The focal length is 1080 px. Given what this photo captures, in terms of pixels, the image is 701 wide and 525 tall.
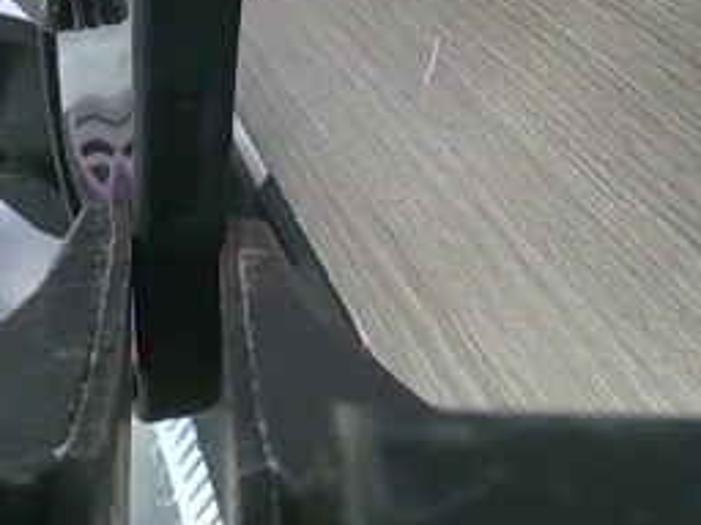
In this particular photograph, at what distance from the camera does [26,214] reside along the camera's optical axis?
1.649 feet

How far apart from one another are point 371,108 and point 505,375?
159 millimetres

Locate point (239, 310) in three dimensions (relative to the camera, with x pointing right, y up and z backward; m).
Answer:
(-0.011, -0.005, -0.106)

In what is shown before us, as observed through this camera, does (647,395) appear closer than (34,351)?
No

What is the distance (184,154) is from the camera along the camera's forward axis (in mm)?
121

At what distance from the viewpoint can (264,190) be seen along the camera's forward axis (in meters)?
0.547

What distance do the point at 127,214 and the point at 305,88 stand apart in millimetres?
417

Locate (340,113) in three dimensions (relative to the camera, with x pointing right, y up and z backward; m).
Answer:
(-0.005, 0.072, -0.515)

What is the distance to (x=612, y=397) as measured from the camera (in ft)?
1.160

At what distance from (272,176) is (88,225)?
41.4cm

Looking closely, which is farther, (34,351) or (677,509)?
(34,351)

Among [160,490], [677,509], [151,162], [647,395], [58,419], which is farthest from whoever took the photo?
[160,490]

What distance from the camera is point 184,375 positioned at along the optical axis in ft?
0.468

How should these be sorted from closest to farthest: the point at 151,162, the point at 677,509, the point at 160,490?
the point at 677,509
the point at 151,162
the point at 160,490

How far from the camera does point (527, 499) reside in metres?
0.035

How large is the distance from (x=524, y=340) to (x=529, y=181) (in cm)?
6.0

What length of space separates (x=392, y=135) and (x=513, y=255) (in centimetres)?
10.0

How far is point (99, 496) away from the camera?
0.074 meters

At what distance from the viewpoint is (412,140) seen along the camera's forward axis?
46.6 cm

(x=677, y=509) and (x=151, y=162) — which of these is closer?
(x=677, y=509)

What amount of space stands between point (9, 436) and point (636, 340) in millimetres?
302

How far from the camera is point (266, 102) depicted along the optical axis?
0.571 m

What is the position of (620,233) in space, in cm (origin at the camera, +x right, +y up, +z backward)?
(8.7, 1.1, -36.9)
